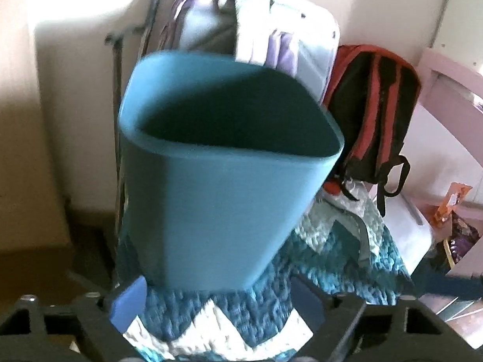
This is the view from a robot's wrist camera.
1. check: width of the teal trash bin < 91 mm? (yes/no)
no
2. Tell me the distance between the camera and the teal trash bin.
230 mm
